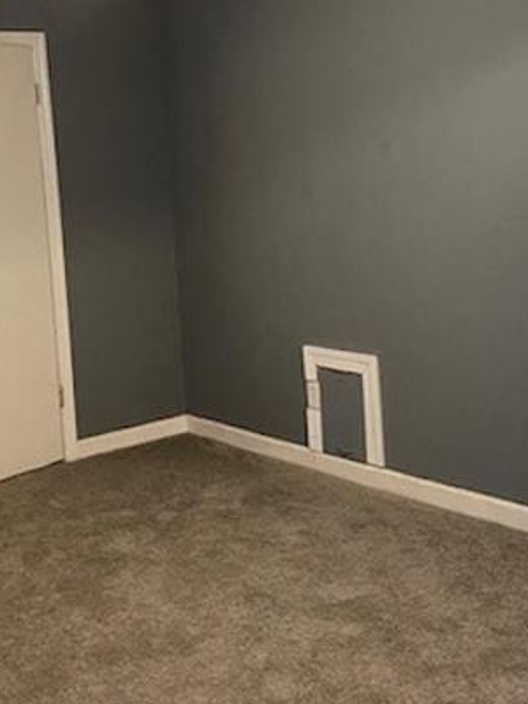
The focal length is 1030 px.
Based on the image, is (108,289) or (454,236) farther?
(108,289)

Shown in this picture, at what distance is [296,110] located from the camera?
4215 millimetres

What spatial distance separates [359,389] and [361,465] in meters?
0.31

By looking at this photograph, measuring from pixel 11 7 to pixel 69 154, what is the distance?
70 cm

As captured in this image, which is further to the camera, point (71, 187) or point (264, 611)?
point (71, 187)

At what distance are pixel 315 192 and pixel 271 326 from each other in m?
0.68

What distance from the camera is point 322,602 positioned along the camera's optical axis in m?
3.21

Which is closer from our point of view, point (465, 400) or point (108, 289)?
point (465, 400)

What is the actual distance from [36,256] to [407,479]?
1.93 m

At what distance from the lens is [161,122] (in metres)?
4.96

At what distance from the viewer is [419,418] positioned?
13.0ft

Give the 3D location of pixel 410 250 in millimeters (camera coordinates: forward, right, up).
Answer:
(3853, 545, 379)

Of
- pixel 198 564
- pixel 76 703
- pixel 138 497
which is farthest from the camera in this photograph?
pixel 138 497

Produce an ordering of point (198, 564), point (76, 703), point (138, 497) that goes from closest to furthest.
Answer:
point (76, 703)
point (198, 564)
point (138, 497)

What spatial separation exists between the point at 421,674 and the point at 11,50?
10.3 ft

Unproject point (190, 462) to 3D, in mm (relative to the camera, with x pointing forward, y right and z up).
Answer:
(4704, -333, -493)

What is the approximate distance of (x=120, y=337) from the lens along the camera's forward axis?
4964 millimetres

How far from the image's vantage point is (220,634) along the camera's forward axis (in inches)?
119

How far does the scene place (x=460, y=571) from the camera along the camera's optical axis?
3.37 metres

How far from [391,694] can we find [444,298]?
1.55 m

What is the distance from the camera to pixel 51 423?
477 cm

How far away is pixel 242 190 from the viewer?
4.58 m

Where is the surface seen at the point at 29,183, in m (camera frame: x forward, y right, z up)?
(4.56, -1.06, 0.76)
